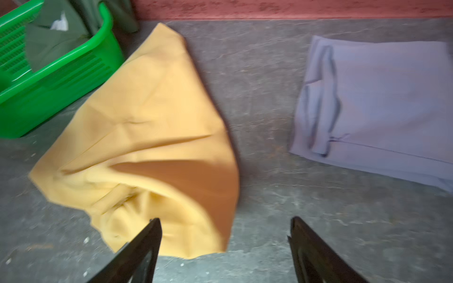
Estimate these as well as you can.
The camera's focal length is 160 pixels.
the cloth near (x=139, y=161) from gripper fingertips (inches) = 7.3
the bright green perforated basket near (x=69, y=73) z-depth (inches) = 12.3
horizontal and vertical fingertip correction for the bright green perforated basket (inches; count right and down as positive) = [-12.1, -2.2]
